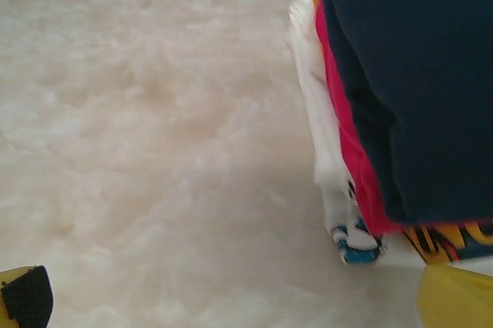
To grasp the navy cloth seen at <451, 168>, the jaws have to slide right.
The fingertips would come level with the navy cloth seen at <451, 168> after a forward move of 4.7 centimetres.
